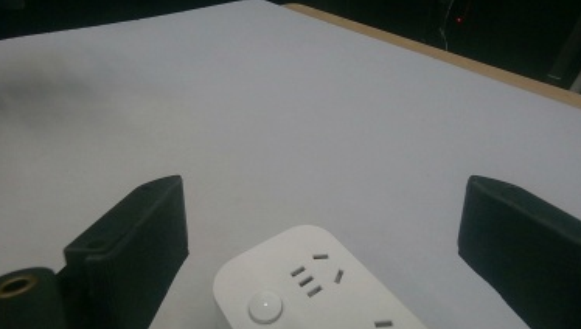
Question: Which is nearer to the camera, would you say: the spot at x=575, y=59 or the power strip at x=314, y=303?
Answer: The power strip at x=314, y=303

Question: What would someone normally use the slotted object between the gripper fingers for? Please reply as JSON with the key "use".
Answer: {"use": "plugging in electrical devices to give them power"}

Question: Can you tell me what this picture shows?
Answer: A white power strip lies on a pale tabletop between the two dark fingers of a gripper.

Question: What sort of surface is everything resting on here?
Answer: A plain, pale tabletop

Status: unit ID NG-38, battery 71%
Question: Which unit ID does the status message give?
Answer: The unit ID is NG-38.

